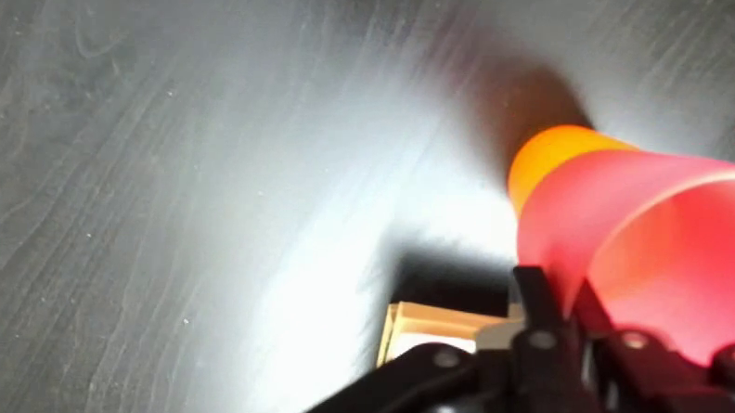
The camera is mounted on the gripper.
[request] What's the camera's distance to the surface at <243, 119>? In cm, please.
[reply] Looks like 34.0 cm.
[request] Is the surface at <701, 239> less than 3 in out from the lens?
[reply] No.
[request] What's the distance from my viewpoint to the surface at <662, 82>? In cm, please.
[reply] Depth: 33.8 cm.
